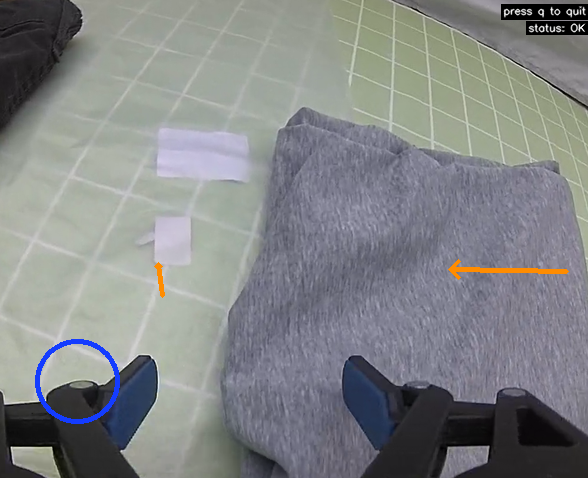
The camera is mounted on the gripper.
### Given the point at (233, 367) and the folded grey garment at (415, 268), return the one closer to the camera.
the point at (233, 367)

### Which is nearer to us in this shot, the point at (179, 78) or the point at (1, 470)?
the point at (1, 470)

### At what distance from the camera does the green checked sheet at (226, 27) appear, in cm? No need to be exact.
37 cm

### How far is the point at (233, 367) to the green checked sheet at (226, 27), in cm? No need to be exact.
31 cm

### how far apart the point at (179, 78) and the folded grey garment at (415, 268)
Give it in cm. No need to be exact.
22 cm

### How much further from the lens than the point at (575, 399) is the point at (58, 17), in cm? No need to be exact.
7 cm

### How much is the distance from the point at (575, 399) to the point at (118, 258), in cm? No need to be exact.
27 cm

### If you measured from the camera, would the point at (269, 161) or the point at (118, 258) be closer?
the point at (118, 258)

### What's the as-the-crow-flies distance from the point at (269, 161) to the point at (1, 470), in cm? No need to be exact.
26 cm

